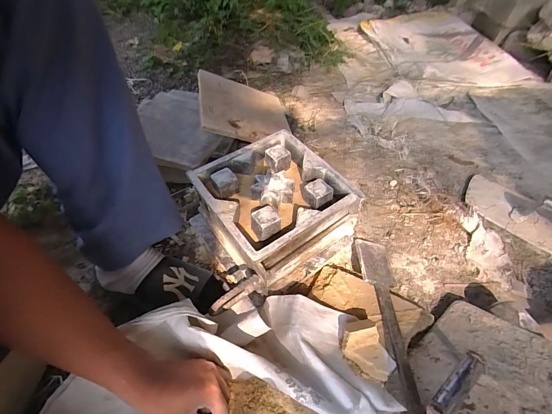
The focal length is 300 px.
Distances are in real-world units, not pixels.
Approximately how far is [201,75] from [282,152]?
0.366m

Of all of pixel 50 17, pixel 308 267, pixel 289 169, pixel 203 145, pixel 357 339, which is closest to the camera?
pixel 50 17

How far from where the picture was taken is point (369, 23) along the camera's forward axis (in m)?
1.310

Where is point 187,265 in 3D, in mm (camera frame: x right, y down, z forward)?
(-160, 106, 540)

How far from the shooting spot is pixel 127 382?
33.7 centimetres

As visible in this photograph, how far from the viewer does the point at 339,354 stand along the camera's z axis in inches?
17.78

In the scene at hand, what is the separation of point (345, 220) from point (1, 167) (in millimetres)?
491

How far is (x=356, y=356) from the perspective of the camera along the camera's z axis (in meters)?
0.433

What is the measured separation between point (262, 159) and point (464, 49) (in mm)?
1116

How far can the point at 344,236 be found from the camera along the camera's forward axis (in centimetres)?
59.7

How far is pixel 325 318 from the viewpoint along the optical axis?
1.568 ft

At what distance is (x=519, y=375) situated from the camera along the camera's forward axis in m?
0.402

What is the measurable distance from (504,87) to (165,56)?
116.8 cm

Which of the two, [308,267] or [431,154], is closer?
[308,267]

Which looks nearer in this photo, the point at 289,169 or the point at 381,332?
the point at 381,332

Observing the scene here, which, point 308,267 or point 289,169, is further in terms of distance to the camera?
point 289,169

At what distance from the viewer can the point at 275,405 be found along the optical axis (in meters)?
0.420

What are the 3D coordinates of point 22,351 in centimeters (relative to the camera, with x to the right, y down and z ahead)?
(-25.1, 14.3, 29.5)

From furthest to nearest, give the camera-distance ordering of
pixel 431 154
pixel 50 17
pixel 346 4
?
pixel 346 4 → pixel 431 154 → pixel 50 17

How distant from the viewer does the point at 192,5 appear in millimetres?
1083

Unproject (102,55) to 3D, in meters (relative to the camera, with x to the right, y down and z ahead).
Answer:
(-0.174, -0.152, 0.299)

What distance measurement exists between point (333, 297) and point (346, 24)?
4.328 feet

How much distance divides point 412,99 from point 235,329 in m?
0.829
